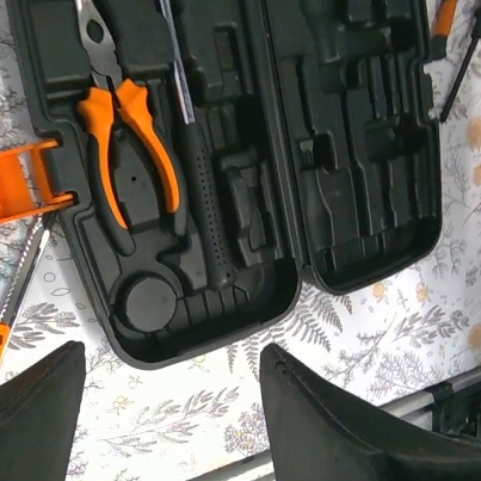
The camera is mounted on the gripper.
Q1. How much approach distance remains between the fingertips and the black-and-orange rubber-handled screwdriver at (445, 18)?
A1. About 33.9 cm.

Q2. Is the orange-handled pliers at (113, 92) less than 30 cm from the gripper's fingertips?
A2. yes

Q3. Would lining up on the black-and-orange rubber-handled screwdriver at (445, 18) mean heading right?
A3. yes

